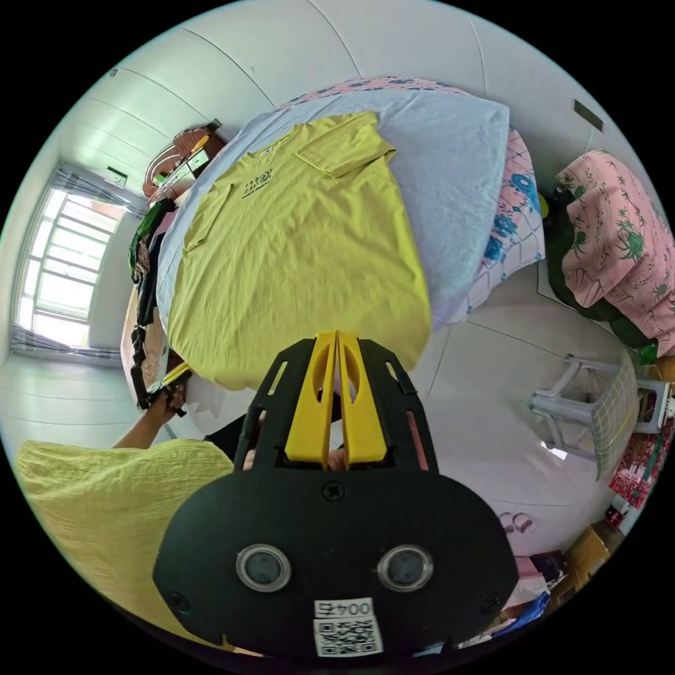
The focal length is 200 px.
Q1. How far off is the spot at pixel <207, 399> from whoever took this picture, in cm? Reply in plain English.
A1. From where the picture was taken, the spot at pixel <207, 399> is about 183.4 cm away.

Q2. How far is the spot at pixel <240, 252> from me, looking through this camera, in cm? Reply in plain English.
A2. The spot at pixel <240, 252> lies at roughly 41.6 cm from the camera.

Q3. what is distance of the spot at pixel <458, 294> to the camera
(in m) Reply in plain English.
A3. Seen from the camera, the spot at pixel <458, 294> lies at a depth of 0.242 m.

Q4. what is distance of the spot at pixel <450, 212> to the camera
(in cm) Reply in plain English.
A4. The z-distance from the camera to the spot at pixel <450, 212> is 25.5 cm.

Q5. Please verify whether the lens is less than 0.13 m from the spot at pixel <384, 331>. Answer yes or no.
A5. no

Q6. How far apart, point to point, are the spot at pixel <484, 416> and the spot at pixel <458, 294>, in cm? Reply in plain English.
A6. The 3D distance between the spot at pixel <484, 416> and the spot at pixel <458, 294> comes to 122.3 cm.

